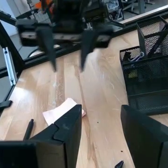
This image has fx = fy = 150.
[request] The organizer located at 158,77: still ahead of the fingertips after they advance 3.7 inches in the direction they face? Yes or no?
[reply] yes
[request] Relative to the gripper, how far over to the left or right is the organizer located at 158,77?
[reply] 5.6 inches right
